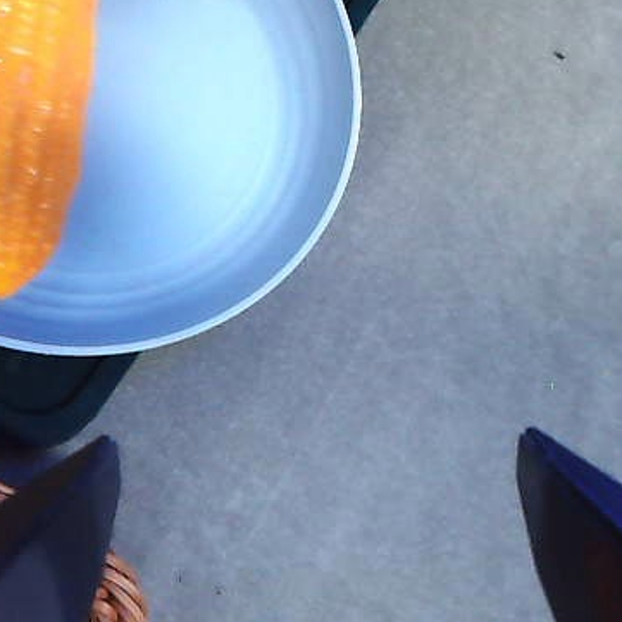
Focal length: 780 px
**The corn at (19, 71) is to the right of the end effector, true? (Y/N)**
N

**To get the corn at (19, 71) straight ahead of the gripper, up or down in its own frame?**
Up.

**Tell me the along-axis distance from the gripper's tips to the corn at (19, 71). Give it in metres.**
Roughly 0.169 m.

